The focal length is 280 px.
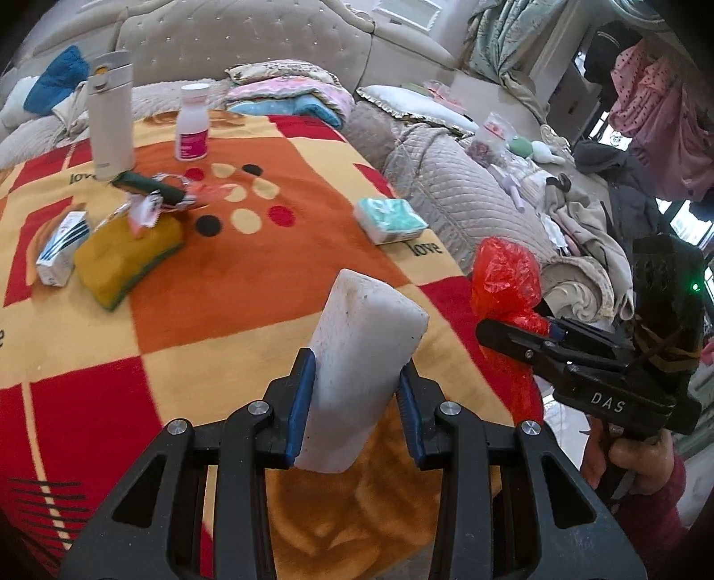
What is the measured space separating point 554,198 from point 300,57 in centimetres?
145.3

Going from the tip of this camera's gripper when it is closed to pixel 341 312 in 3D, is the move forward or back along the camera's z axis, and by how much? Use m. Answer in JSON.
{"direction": "back", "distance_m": 0.023}

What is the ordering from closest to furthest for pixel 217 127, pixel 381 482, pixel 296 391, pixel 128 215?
1. pixel 296 391
2. pixel 381 482
3. pixel 128 215
4. pixel 217 127

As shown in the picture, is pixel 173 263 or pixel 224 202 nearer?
pixel 173 263

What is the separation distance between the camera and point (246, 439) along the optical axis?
0.207 ft

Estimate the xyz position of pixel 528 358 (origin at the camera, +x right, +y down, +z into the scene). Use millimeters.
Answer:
(101, 39, 132)

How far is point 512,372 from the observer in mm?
159

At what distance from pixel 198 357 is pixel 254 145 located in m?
0.340

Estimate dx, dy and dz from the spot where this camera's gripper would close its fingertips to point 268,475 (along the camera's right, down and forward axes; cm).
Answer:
(-5.2, 7.9, 0.7)

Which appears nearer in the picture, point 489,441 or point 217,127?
point 489,441

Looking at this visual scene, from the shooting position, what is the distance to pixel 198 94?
23.5cm

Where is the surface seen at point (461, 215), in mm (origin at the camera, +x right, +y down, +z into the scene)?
(394, -278, 922)

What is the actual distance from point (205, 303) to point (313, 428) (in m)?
0.145

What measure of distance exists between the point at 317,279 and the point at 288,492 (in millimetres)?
175

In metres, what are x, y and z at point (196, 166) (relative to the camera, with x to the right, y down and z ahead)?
(-0.208, -0.166, 0.293)

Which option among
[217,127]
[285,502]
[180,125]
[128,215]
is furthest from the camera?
[217,127]

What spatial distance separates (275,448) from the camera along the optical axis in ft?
0.214

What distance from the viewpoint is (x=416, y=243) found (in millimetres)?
332

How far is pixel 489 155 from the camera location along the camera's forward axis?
42.40 inches

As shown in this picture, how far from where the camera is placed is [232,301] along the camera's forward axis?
205mm

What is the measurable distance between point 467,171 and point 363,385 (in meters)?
1.090

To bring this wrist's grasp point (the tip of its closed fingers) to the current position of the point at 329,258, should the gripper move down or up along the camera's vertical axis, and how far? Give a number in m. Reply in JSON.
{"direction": "up", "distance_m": 0.067}

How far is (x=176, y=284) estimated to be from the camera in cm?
19.4

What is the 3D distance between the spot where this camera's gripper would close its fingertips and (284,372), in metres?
0.077

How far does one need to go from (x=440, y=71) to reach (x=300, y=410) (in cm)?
226.0

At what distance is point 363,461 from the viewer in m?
0.161
